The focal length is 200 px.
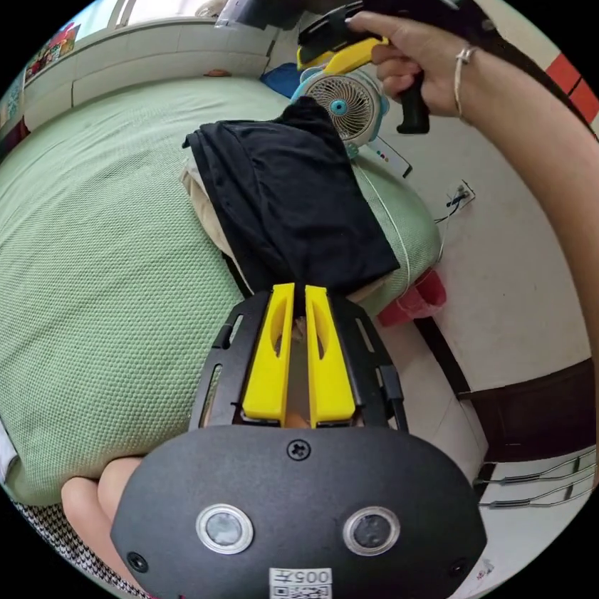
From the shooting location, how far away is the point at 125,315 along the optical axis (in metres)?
0.22

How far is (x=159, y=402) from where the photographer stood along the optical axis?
0.21 metres

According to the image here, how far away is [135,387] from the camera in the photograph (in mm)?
200

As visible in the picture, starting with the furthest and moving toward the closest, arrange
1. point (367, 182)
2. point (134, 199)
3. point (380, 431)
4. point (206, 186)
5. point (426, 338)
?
point (426, 338) > point (367, 182) > point (134, 199) > point (206, 186) > point (380, 431)

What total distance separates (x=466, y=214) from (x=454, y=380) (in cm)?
98.8

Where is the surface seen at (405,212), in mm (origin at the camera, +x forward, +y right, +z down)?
(581, 356, -292)

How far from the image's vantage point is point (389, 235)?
1.578 feet

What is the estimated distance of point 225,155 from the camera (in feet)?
0.80

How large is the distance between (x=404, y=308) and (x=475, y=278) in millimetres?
425

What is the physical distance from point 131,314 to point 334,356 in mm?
294

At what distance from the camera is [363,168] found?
1.983ft

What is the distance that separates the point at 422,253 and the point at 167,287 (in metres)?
0.67

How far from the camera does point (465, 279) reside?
2.533 ft

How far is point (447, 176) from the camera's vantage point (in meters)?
0.66

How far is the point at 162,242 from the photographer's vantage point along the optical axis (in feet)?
0.93

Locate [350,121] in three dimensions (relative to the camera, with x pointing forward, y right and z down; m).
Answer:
(0.490, 0.166, -0.587)

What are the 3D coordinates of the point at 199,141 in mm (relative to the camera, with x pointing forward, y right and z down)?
(231, -159, -245)

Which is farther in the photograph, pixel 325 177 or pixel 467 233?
pixel 467 233

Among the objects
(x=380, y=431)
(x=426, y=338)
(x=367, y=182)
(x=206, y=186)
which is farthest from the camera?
(x=426, y=338)

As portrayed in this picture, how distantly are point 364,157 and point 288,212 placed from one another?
663 mm

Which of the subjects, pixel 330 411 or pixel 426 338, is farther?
pixel 426 338

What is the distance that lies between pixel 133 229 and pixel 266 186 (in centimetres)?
25.2
